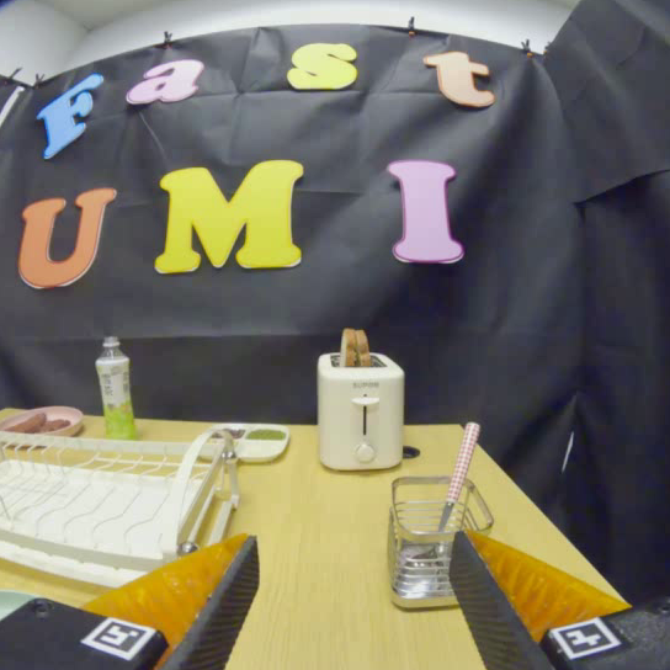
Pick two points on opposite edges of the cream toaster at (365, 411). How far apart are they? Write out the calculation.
True span ≈ 12.5 cm
Edge pixels: (318, 411), (403, 411)
Apparent span = 403 - 318 = 85 px
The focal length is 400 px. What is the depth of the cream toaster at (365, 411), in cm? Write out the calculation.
Depth = focal length × true span / apparent span = 400 × 12.5 / 85 = 58.8 cm
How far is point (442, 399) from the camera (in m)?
0.97
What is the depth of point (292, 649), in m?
0.23
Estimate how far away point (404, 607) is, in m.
0.28
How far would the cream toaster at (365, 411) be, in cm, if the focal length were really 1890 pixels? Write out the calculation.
Depth = focal length × true span / apparent span = 1890 × 12.5 / 85 = 277.9 cm
